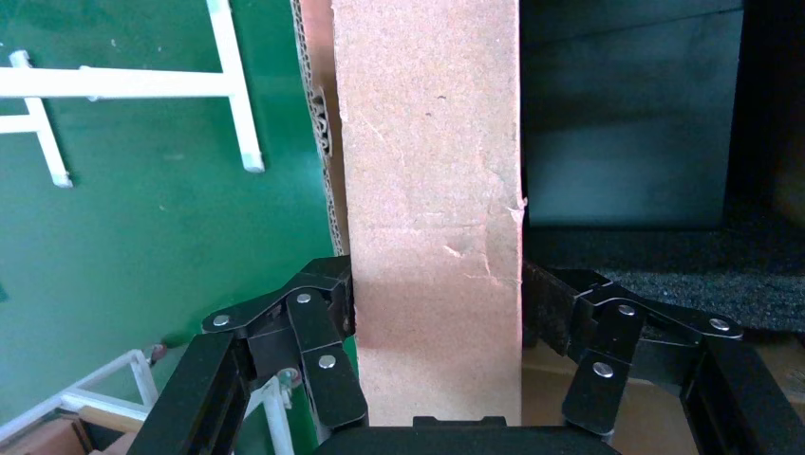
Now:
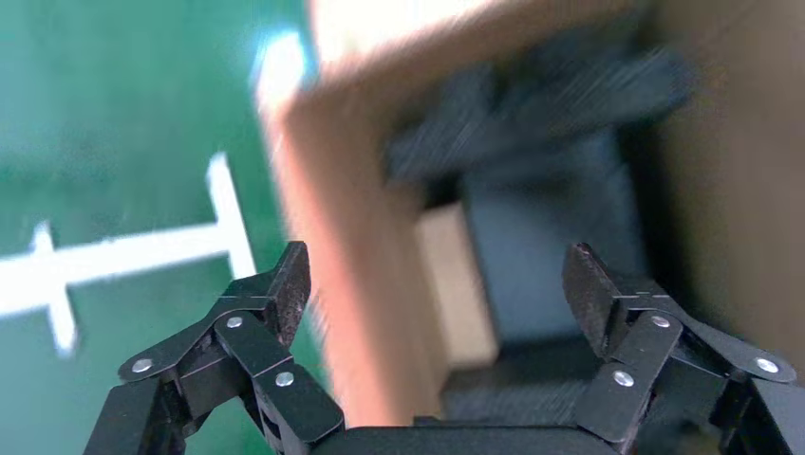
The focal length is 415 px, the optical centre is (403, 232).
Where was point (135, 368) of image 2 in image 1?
on the gripper
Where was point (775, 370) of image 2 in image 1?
on the gripper
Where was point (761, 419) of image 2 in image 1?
on the gripper
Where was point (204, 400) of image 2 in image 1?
on the gripper
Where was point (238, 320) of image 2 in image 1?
on the gripper
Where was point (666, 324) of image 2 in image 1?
on the gripper
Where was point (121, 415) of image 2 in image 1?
on the gripper
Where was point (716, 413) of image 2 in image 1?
on the gripper
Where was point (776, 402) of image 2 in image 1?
on the gripper
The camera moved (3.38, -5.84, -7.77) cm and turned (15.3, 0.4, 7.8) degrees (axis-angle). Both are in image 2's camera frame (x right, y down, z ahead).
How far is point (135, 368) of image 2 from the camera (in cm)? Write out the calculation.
Match in image 1: it moves with the camera, so can't triangulate
Depth ≈ 9.4 cm
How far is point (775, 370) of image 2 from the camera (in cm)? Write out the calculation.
Match in image 1: it moves with the camera, so can't triangulate
Depth ≈ 9.1 cm
